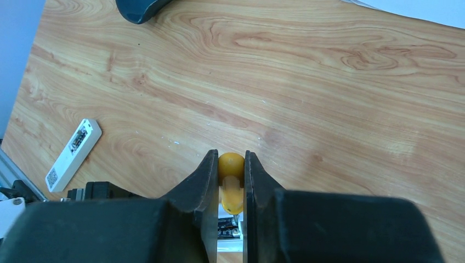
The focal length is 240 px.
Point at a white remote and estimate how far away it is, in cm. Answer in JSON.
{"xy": [88, 133], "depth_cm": 37.5}
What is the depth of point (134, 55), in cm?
37.4
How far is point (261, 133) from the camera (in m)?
0.255
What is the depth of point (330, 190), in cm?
21.6
